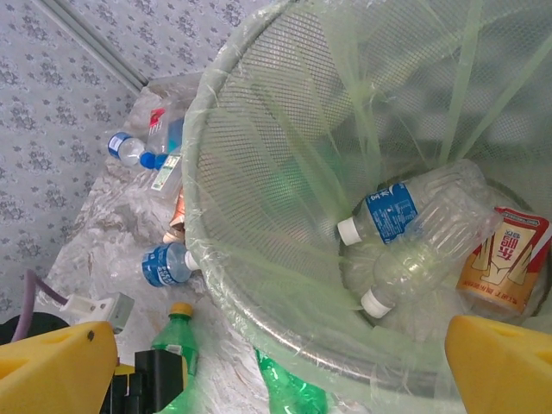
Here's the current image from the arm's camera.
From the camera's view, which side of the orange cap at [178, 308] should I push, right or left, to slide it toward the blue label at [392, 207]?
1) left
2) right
1

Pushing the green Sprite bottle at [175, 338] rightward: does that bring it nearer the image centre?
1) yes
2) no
1

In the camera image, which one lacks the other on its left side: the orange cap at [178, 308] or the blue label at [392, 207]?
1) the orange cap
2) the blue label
1

